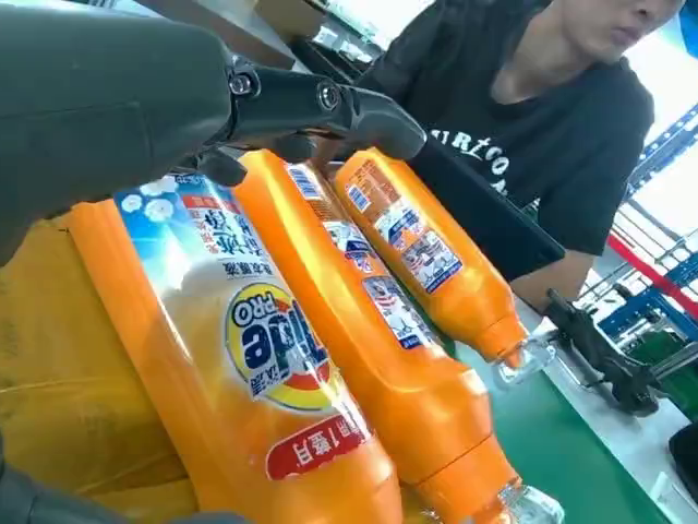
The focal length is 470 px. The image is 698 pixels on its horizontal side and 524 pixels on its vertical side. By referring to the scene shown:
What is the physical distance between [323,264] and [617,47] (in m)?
0.63

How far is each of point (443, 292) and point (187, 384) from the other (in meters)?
0.32

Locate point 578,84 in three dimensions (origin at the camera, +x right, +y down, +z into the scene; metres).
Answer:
(0.346, -0.268, 0.730)

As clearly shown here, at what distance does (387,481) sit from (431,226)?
0.32 m

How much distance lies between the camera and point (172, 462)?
0.19 m

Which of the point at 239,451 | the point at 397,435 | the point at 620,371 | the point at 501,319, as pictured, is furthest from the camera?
the point at 620,371

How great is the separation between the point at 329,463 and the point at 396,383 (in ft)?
0.27

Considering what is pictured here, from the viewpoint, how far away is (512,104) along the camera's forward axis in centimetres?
77.6

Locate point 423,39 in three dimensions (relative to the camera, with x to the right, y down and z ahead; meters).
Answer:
(0.115, -0.347, 0.737)

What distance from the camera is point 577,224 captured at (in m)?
0.77

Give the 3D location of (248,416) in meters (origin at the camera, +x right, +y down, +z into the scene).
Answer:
(-0.036, 0.055, 0.164)

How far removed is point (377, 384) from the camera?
240mm

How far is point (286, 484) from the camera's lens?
156mm

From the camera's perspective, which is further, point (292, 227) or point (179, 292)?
point (292, 227)

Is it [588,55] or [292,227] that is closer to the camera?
[292,227]

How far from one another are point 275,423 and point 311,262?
11.9 cm

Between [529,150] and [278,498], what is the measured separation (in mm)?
748

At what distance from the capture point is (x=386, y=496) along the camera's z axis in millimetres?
171

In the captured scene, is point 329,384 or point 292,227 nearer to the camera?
point 329,384

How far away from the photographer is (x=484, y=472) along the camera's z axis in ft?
0.77

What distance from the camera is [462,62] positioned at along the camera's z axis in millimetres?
759

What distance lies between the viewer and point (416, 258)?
18.61 inches

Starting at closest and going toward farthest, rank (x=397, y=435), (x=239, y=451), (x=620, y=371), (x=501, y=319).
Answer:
1. (x=239, y=451)
2. (x=397, y=435)
3. (x=501, y=319)
4. (x=620, y=371)
